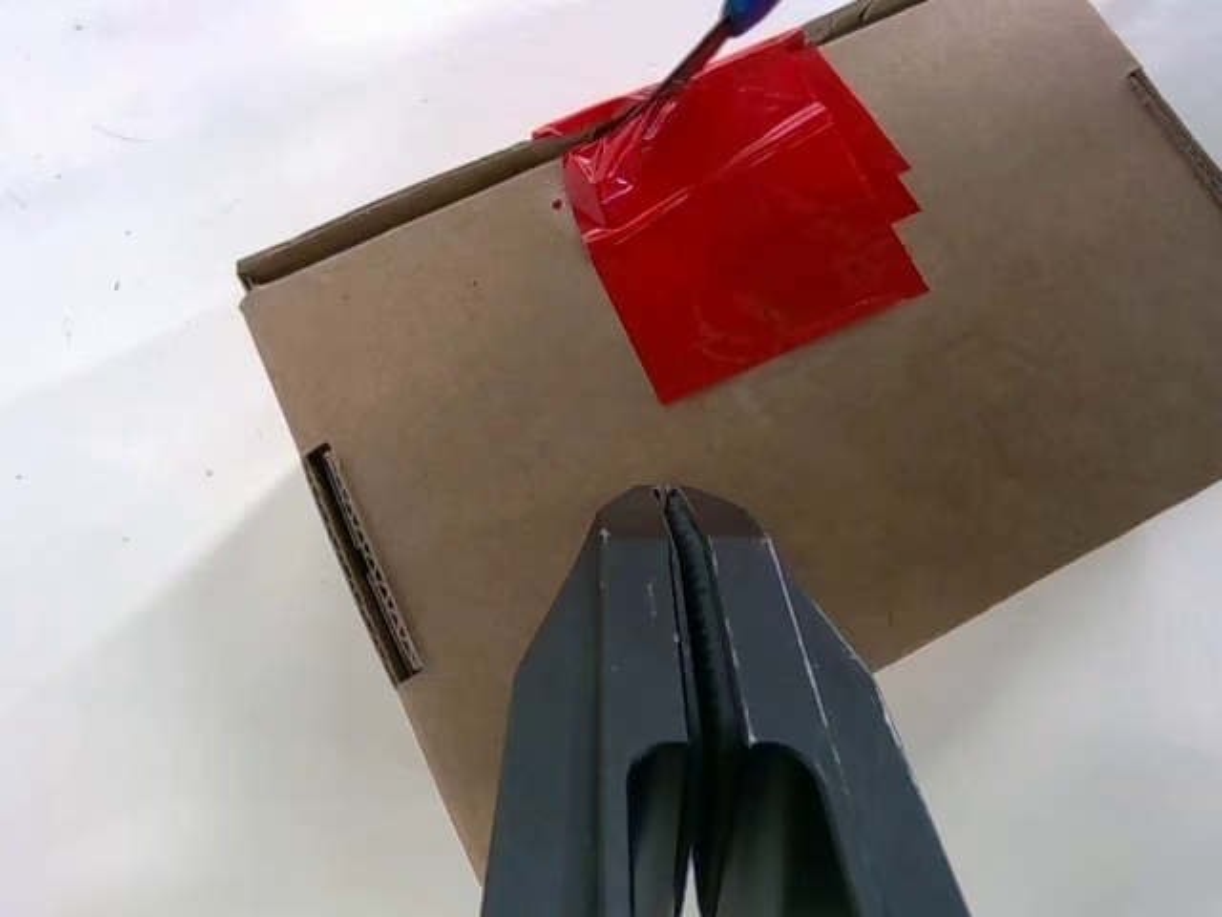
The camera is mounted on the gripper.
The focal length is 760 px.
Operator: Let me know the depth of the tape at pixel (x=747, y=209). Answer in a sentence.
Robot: The tape at pixel (x=747, y=209) appears at a camera distance of 11.5 centimetres.
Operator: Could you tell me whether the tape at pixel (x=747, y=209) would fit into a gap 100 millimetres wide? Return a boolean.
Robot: True
